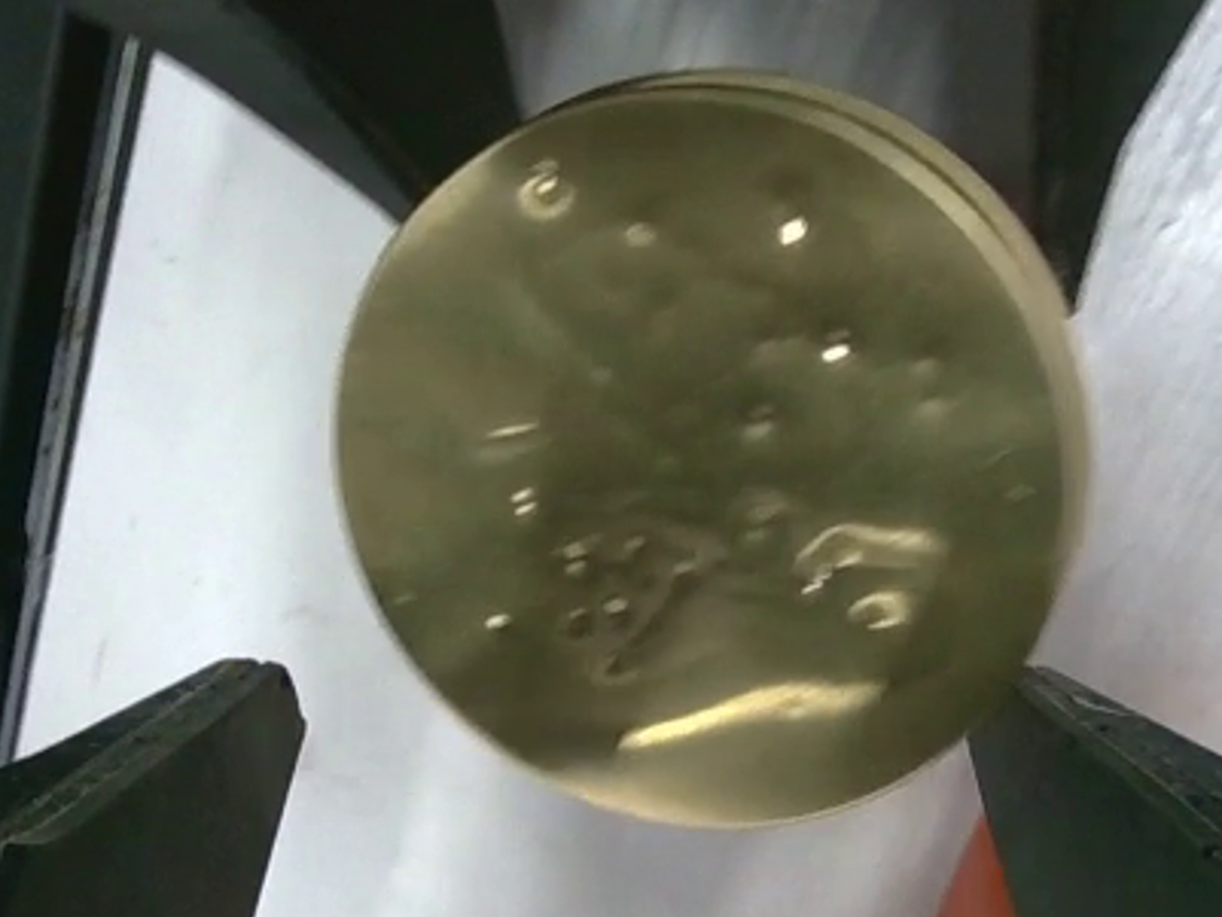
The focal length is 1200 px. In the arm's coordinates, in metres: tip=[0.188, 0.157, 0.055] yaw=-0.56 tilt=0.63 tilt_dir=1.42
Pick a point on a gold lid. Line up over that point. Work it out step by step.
Gold lid: at (714, 449)
Spot straight below the gripper: (607, 673)
Gap right in the image ≈ 0.014 m
Gap up in the image ≈ 0.032 m
Image right, in the arm's axes = (cos(yaw), sin(yaw)) = (cos(-0.56), sin(-0.56)) = (0.847, -0.531)
Image up, in the arm's axes = (-sin(yaw), cos(yaw)) = (0.531, 0.847)
Move = gap right · image right + gap up · image up = 0.014 · (0.847, -0.531) + 0.032 · (0.531, 0.847) = (0.029, 0.020) m
Target = tip + move = (0.188, 0.157) + (0.029, 0.020) = (0.217, 0.177) m
Length of the move = √(0.029² + 0.020²) = 0.035 m
Lined up to begin with (within 0.02 m)? 0.035 ≥ 0.02, so no
